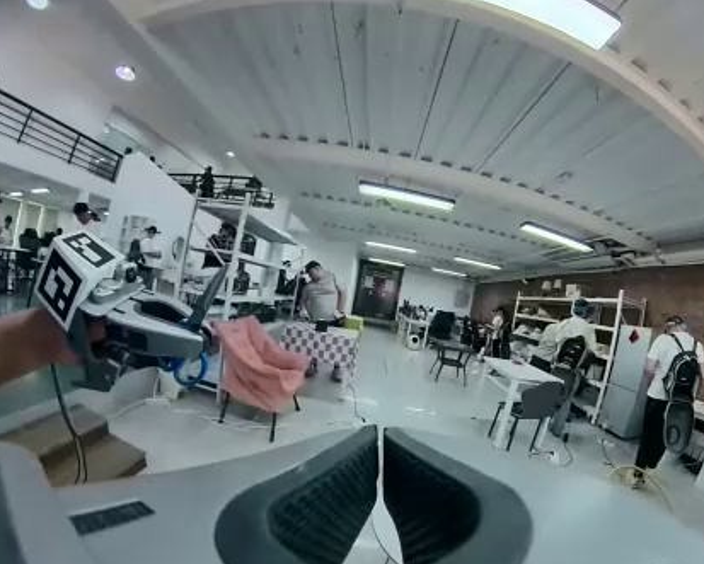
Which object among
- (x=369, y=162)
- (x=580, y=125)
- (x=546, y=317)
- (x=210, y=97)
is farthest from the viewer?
(x=546, y=317)

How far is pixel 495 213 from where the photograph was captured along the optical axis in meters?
5.40

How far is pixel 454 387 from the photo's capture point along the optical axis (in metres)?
5.61

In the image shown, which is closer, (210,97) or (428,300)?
(210,97)

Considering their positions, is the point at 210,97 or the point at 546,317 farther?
the point at 546,317

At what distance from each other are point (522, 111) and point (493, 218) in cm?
377.0

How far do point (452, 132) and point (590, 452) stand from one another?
5.57 metres

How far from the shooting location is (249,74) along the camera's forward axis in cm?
272.5

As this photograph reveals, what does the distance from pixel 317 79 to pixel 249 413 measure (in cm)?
451.2

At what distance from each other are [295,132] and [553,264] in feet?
26.68

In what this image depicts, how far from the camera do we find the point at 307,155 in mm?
4364

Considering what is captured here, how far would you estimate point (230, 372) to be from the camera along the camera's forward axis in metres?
2.93

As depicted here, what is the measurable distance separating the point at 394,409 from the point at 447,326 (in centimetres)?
457.4

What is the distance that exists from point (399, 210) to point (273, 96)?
4.38m

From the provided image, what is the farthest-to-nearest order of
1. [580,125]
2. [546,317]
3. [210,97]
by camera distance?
1. [546,317]
2. [210,97]
3. [580,125]

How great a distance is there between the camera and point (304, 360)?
3.59 m

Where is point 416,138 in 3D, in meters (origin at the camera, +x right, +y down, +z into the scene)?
(0.957, -2.229, 3.605)

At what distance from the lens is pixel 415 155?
13.403ft

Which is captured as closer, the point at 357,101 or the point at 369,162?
the point at 357,101

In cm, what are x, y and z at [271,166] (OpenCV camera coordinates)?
(-170.5, -242.8, 510.0)

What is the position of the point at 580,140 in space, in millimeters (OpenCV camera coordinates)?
(2859, -1886, 2309)

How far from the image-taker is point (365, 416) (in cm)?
377.9

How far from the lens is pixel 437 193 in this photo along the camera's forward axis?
16.519ft
